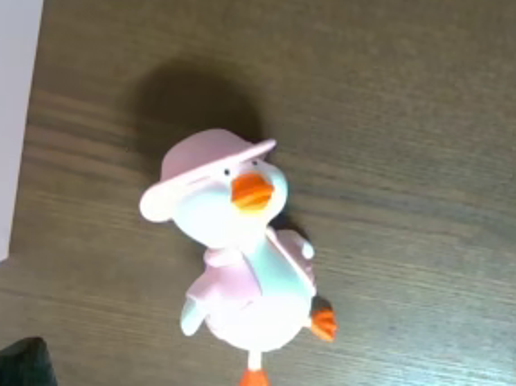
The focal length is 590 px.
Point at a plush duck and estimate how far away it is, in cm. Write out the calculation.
Location: (218, 193)
Opposite edges: (194, 136), (268, 350)
Size in the image = sqrt((268 - 194)^2 + (350 - 136)^2) = 226 px
Physical size ≈ 10.2 cm
Depth = focal length * physical size / size in the image = 590 * 10.2 / 226 = 26.6 cm
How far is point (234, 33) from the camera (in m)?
0.29
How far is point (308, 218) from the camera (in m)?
0.30
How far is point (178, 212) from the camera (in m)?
0.25
